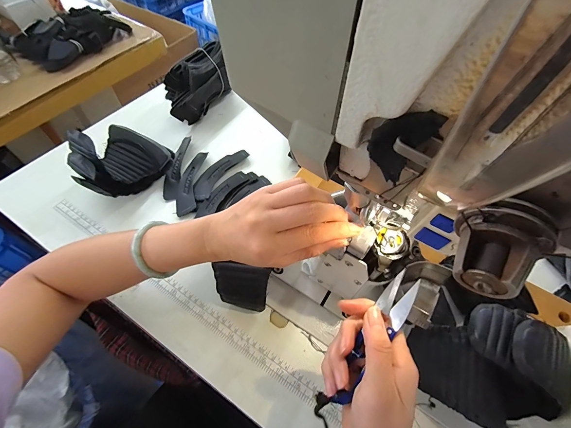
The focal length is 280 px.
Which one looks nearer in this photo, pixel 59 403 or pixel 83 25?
pixel 59 403

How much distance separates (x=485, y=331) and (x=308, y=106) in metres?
0.313

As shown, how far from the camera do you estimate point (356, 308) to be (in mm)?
231

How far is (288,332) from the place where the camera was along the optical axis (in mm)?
367

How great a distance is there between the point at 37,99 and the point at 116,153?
234 millimetres

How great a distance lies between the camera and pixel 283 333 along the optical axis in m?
0.366

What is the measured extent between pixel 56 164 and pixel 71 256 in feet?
0.920

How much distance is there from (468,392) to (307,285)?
0.203 m

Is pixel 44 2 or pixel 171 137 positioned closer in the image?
pixel 171 137

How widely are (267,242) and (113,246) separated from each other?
0.195 metres

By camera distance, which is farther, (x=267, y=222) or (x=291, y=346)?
(x=291, y=346)

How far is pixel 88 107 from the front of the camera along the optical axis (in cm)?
70.9

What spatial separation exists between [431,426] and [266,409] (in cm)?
18.9

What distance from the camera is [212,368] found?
336 mm

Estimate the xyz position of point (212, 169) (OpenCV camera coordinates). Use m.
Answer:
(-0.128, -0.080, 0.490)

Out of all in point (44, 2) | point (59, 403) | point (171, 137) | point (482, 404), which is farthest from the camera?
point (44, 2)

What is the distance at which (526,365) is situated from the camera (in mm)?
266

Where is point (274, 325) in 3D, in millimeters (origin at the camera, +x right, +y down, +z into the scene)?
(-14, 149, 370)

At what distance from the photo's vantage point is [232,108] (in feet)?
1.929

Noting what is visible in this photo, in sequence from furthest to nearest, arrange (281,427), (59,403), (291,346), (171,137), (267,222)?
(171,137), (59,403), (291,346), (281,427), (267,222)

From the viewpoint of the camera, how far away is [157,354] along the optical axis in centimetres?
41.7

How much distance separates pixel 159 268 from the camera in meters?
0.283

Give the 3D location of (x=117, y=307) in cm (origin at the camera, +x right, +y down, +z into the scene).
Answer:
(-22.3, 12.3, 36.8)
